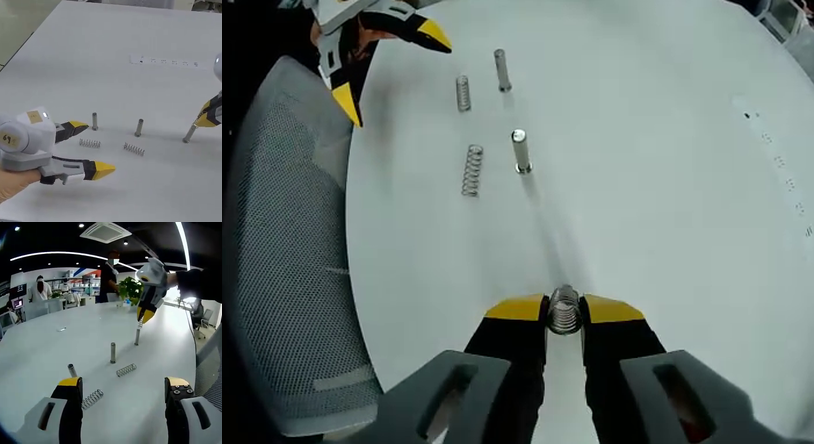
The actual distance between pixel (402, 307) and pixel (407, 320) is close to 0.5 inches.
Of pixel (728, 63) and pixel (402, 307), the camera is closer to pixel (402, 307).
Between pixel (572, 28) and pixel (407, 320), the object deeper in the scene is pixel (572, 28).
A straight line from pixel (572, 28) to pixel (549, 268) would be 15.4 inches long.
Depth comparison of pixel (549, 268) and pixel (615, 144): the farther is pixel (615, 144).
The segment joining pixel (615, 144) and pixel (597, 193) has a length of 2.6 inches.
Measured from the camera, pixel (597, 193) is 9.0 inches away.
